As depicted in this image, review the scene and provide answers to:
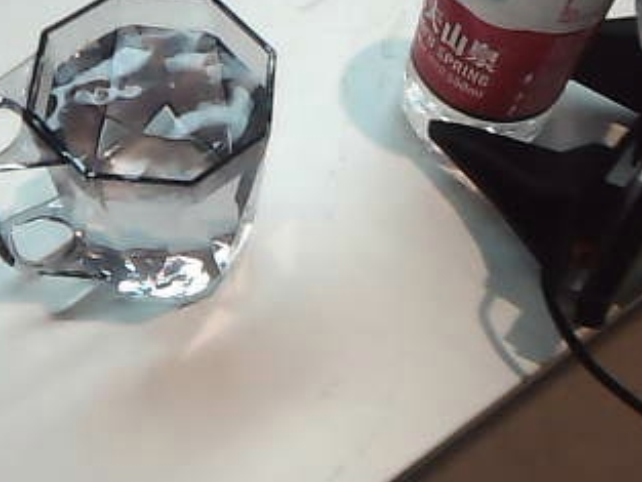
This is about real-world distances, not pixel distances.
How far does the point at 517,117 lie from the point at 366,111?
2.83 inches

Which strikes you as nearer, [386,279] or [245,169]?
[245,169]

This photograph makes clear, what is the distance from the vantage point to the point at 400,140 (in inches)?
16.52

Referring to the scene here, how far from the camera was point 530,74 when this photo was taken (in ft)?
1.180

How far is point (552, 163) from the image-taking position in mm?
363

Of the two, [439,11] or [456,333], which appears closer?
[439,11]

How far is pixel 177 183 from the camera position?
0.958 feet

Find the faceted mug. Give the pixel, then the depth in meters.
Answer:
(148, 144), 0.304 meters

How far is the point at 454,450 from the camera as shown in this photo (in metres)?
0.386

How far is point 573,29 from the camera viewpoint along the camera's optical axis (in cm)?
34.0

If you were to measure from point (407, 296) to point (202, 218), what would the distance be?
0.342 feet

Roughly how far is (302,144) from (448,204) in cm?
6.9

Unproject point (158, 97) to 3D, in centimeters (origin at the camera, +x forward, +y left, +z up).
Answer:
(31.4, 5.6, 4.9)

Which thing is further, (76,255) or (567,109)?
(567,109)

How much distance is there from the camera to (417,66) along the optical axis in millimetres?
388

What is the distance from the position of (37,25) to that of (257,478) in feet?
0.768

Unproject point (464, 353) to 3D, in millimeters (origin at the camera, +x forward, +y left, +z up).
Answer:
(374, -56, -44)

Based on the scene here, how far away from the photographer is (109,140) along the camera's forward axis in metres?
0.299
